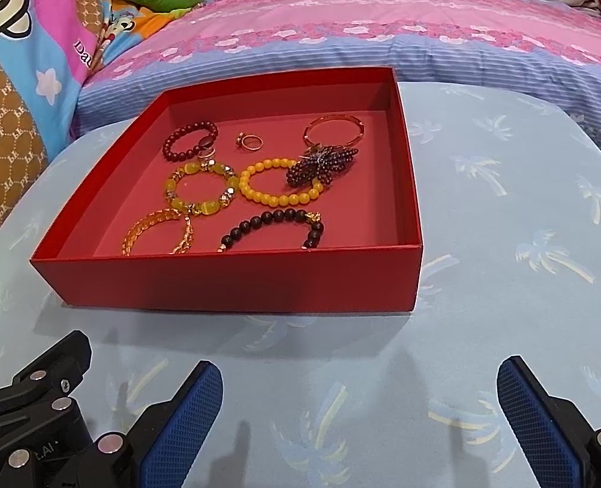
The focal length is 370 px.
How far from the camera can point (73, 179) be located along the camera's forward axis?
37.1 centimetres

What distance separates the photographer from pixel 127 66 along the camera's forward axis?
1.762 ft

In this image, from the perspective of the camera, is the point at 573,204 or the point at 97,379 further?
the point at 573,204

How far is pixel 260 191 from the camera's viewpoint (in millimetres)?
283

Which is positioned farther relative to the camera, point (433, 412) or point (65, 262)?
point (65, 262)

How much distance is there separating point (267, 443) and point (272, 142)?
256mm

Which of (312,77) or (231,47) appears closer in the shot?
(312,77)

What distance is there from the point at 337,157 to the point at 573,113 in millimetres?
374

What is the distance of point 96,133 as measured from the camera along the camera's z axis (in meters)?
0.456

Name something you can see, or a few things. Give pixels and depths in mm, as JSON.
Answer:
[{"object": "shallow red box", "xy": [239, 282], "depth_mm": 183}]

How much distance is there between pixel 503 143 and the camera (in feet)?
0.947

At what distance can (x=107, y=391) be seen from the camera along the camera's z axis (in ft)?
0.607

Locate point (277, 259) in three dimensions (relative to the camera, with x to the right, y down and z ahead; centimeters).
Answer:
(-1.0, 0.7, 16.7)

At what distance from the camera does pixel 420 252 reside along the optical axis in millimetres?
154

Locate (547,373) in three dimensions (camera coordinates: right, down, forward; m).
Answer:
(0.123, 0.065, 0.149)

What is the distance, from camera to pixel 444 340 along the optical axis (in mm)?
175

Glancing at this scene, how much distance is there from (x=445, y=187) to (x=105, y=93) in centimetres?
51.4

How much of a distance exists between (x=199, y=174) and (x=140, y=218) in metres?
0.065
